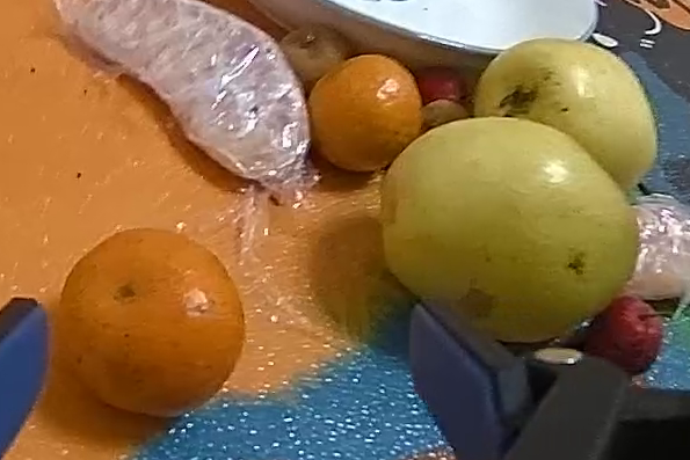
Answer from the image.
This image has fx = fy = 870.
- Can you estimate how wide the orange at (149,312) actually is?
- approximately 4.2 cm
- i need the depth for the orange at (149,312)
- approximately 18.1 cm
